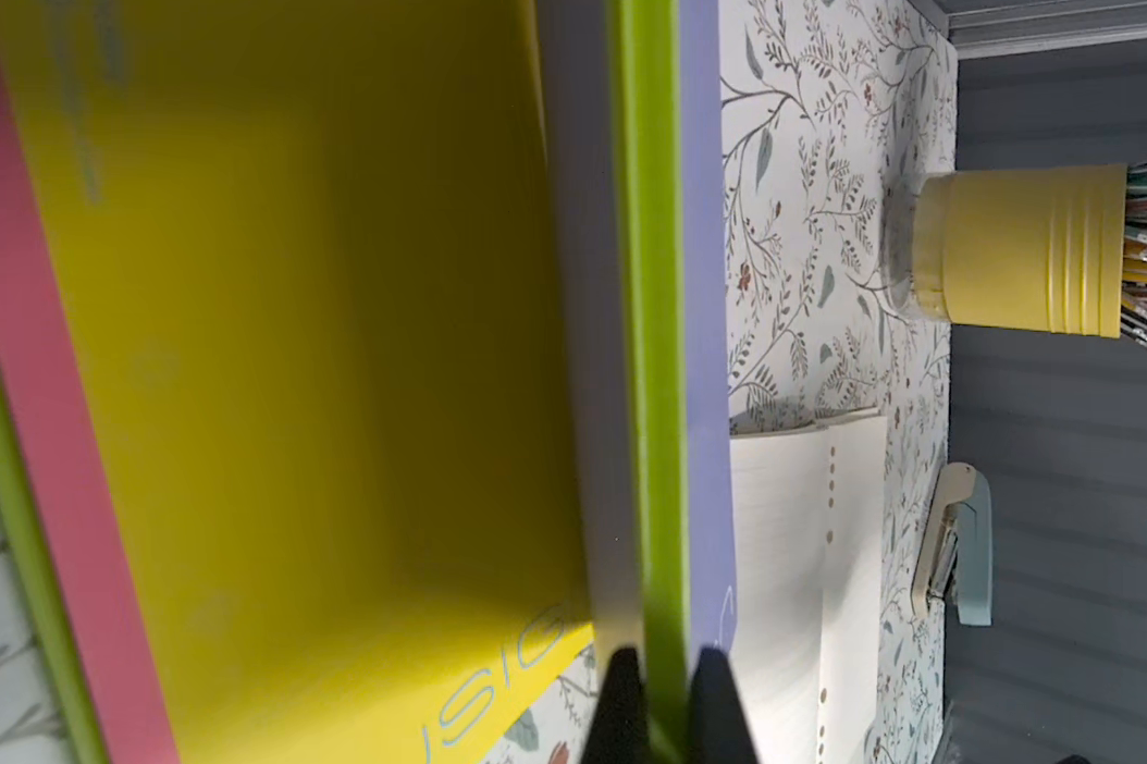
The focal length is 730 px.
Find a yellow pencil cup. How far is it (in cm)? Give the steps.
Position in the image: (1020, 236)
Edges: (1013, 327), (1019, 170)
Apparent size = sqrt((1019 - 1013)^2 + (327 - 170)^2) = 157 px
True size ≈ 10.5 cm
Distance = focal length * true size / apparent size = 730 * 10.5 / 157 = 48.8 cm
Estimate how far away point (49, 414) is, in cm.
11.8
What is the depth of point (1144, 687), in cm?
76.7
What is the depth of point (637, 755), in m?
0.076
